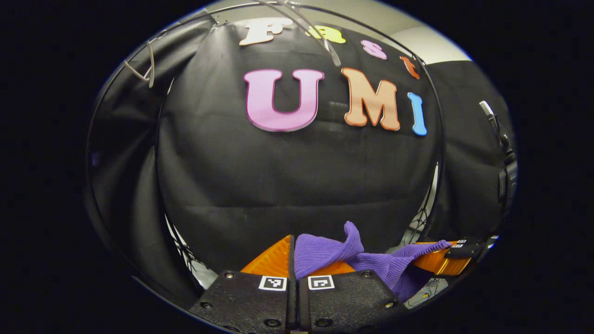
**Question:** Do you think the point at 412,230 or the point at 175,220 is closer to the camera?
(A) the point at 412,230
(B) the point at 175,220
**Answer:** B

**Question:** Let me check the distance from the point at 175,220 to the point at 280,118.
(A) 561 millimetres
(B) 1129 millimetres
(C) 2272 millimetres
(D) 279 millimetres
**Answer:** A

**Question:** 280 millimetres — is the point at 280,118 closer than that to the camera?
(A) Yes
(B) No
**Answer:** B

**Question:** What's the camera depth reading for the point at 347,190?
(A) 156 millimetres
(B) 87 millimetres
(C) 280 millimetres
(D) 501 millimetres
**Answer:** D

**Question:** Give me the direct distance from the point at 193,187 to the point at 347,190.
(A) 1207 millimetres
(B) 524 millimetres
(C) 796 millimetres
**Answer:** B

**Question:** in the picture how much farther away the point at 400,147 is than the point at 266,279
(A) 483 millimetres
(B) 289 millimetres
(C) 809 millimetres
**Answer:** A

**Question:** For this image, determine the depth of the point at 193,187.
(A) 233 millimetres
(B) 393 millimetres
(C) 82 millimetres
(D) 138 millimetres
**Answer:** B

